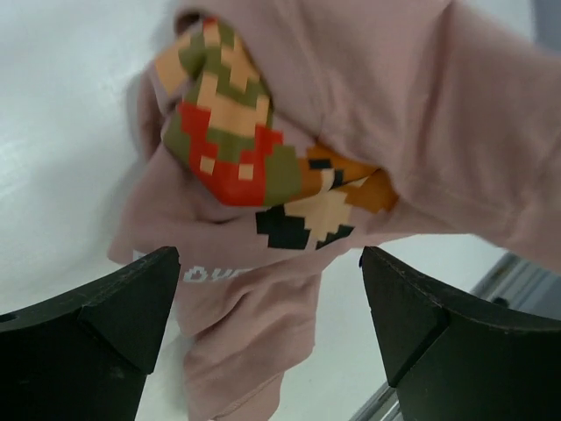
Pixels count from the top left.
Can you tell how far point (45,330) is from the camera, in centimetres? Round it. Say it as you would aloud.

six centimetres

Please tell me the depth of point (2,133) as seen from the camera. (Unit: centimetres) Round it. Say it as you would aloud.

seventeen centimetres

Estimate the camera's range to point (145,403). (Unit: centimetres) Round it. Say it as you would aloud.

ten centimetres

Relative to the camera, is point (89,333) nearer than point (394,374)? Answer yes or no.

yes

Give an estimate of the distance between point (145,403) and point (89,333). (Unit: centimetres) Round it. Say it as you would aloud.

four centimetres

How far does point (91,134) sit from point (45,330), in centimetres? Round it. Say it as you would aloud.

fifteen centimetres

More than 9 centimetres between the camera and point (91,134)? Answer yes or no.

yes

Is the gap between the camera and point (339,291) smaller than 50 centimetres? Answer yes or no.

yes

